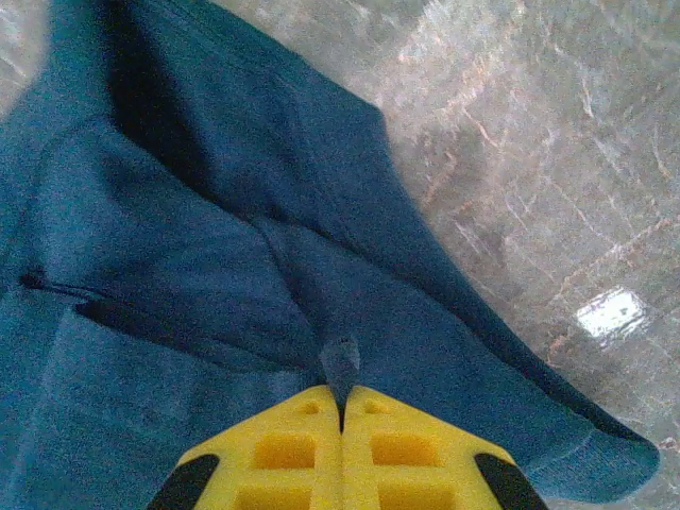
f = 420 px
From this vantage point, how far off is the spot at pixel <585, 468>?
11.8 centimetres.
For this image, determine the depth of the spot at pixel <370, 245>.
Roughly 13.9 centimetres from the viewpoint.
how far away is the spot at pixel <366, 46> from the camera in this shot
About 13.1 centimetres from the camera.
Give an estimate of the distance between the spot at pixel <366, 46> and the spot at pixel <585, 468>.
Best guess: 14.2 centimetres.
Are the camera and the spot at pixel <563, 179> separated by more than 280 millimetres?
No.
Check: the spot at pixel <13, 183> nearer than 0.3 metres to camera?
Yes.
